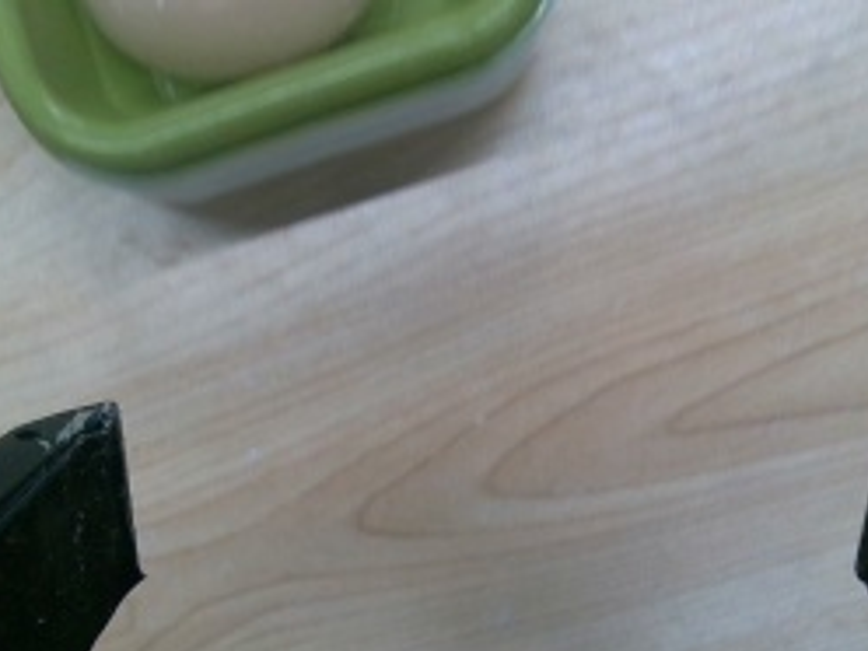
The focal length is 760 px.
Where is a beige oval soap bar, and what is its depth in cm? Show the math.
Location: (208, 40)
Edge pixels: (113, 40), (334, 40)
Size in pixels = 334 − 113 = 221 px
True size ≈ 3.7 cm
Distance from the camera = focal length × true size / size in pixels = 760 × 3.7 / 221 = 12.7 cm
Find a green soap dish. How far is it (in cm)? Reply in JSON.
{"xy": [166, 134], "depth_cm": 11.7}
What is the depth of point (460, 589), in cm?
16.0
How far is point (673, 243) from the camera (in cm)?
15.1
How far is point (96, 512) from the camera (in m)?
0.084
